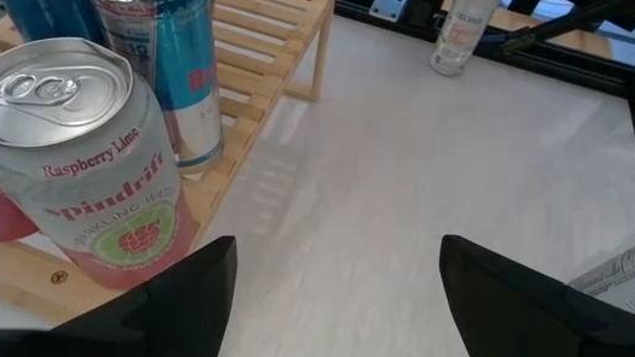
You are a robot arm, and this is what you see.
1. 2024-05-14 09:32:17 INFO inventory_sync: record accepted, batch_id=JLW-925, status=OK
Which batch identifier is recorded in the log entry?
The batch identifier recorded in the log entry is JLW-925.
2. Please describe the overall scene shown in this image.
Several beverage cans stand on a slatted wooden rack at the left, with a Raspberry Lime Spindrift can nearest the camera. A pale, largely empty surface fills the middle, with another can near the top and a further light-coloured object partly visible at the right edge. Two black gripper fingers extend into view from the bottom.
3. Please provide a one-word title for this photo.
Beverages
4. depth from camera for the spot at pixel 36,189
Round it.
12 cm
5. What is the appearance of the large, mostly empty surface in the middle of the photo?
A smooth, pale grey-white surface
